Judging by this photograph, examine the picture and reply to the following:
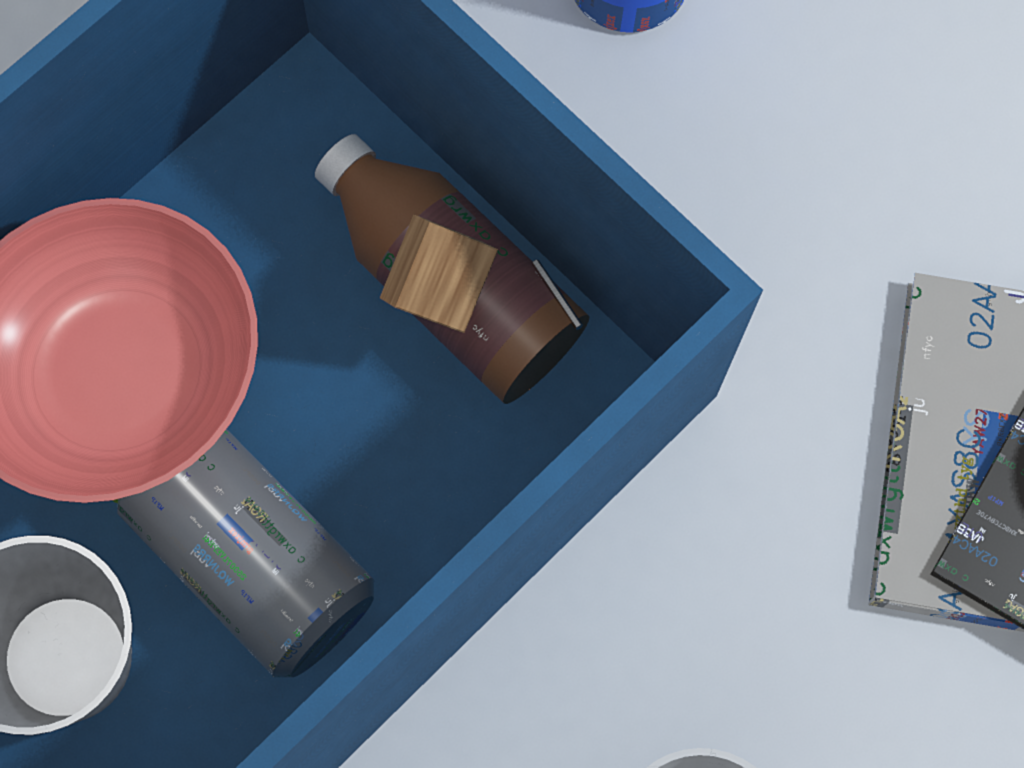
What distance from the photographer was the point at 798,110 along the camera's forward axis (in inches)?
40.94

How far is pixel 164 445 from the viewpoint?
0.907 meters

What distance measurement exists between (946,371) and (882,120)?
0.477 ft

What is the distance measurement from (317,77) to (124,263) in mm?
168

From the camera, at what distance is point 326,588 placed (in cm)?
90.0

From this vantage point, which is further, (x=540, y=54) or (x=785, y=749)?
(x=540, y=54)

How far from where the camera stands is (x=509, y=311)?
37.03 inches

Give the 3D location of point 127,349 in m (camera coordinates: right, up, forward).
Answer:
(-0.181, 0.016, 0.928)

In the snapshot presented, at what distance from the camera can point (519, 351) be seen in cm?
93.8

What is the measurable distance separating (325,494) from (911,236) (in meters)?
0.331

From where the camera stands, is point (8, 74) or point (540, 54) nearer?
point (8, 74)

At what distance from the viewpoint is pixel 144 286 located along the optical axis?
0.936 meters

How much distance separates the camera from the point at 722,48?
104.9 centimetres

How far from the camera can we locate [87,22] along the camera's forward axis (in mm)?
861

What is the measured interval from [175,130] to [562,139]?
24.7 centimetres

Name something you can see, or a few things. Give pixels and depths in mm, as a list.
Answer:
- bowl (117, 348): 929 mm

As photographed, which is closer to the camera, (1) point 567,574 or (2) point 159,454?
(2) point 159,454

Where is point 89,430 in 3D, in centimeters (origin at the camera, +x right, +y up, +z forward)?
(-19.7, -2.2, 91.6)
